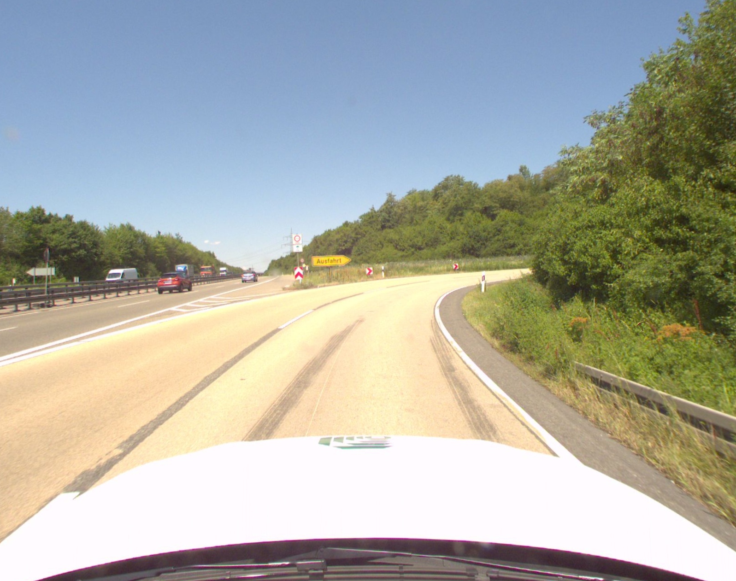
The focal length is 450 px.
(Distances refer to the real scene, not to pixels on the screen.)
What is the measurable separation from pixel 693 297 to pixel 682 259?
727 millimetres

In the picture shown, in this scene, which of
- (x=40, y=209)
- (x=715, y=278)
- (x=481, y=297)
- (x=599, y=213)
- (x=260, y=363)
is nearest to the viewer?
(x=260, y=363)

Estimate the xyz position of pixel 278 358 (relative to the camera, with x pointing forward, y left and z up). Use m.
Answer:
(7.17, 1.45, -1.07)

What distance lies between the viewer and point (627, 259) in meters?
9.66

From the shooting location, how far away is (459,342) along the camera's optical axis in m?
8.75

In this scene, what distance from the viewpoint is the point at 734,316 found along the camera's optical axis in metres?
6.15

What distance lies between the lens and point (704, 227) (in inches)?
326

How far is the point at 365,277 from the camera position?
35.0 meters

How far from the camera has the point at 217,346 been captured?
27.3ft

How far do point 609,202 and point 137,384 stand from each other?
40.1 ft

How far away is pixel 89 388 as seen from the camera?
5485 millimetres

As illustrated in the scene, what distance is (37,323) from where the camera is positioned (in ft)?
44.7

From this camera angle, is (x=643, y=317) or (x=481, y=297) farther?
(x=481, y=297)

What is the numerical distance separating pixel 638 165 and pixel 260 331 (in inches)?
447

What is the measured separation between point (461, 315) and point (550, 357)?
22.8 ft

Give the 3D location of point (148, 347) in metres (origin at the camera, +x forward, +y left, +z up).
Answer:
(8.29, 4.14, -1.04)

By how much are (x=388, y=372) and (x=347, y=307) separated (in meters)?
8.88

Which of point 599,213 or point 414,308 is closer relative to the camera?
point 599,213

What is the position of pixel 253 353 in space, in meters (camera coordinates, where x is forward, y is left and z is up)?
(7.60, 1.98, -1.04)

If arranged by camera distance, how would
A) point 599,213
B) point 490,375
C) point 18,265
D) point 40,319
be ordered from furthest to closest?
point 18,265
point 40,319
point 599,213
point 490,375

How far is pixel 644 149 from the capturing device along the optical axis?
13.1 metres

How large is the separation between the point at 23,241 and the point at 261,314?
7856 cm

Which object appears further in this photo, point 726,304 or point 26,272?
point 26,272
